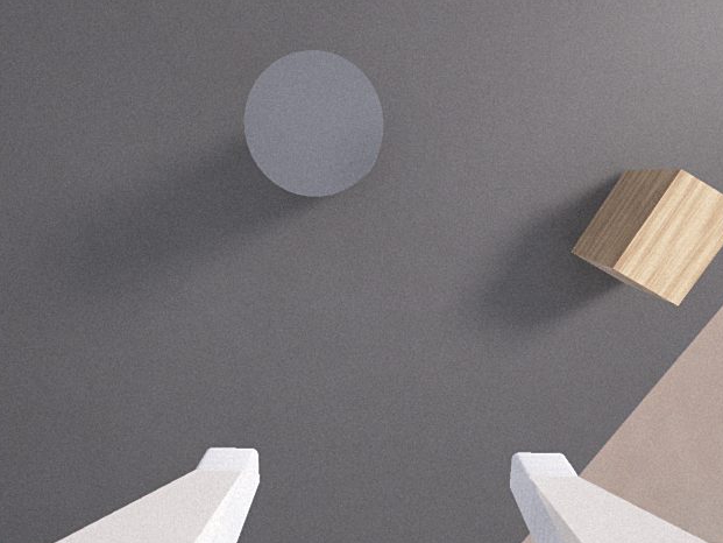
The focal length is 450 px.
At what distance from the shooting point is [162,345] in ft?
0.758

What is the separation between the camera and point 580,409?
0.234 m

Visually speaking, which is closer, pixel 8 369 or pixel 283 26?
pixel 283 26

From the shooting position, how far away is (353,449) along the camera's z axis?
0.791 ft

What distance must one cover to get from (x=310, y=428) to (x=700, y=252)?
0.638 ft

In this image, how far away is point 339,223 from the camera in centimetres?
21.6

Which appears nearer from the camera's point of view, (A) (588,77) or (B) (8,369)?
(A) (588,77)

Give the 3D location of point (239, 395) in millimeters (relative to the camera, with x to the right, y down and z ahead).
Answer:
(-64, 65, 236)

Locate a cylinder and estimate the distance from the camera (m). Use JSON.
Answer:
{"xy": [313, 124], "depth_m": 0.133}

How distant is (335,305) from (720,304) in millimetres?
188

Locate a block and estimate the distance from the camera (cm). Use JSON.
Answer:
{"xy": [658, 231], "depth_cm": 17.5}

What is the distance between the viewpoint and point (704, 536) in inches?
18.27

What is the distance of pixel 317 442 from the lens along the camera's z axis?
24.1cm

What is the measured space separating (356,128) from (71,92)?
0.155 metres

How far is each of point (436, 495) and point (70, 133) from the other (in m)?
0.259

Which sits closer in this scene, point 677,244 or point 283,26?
point 677,244

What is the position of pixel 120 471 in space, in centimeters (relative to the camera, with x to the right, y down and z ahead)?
(-13.2, 11.0, 24.7)

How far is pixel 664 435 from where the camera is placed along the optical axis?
1.872ft

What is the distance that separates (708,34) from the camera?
0.641ft
